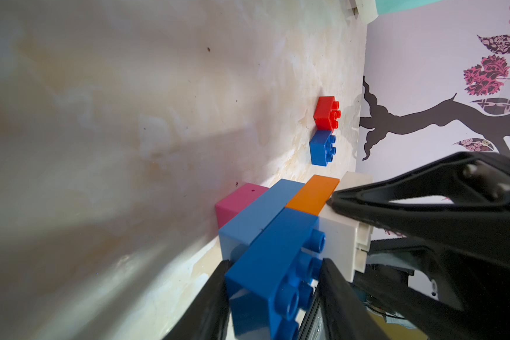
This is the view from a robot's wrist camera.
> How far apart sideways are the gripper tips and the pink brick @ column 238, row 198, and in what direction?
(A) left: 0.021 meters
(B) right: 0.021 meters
(A)
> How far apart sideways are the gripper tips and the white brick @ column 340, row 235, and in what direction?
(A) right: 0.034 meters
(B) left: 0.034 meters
(A)
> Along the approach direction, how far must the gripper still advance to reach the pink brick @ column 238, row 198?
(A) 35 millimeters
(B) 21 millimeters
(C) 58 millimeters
(A)
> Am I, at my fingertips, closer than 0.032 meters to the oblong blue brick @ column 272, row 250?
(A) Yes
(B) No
(A)
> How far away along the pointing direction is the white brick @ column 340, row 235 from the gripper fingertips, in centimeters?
1.1 centimeters
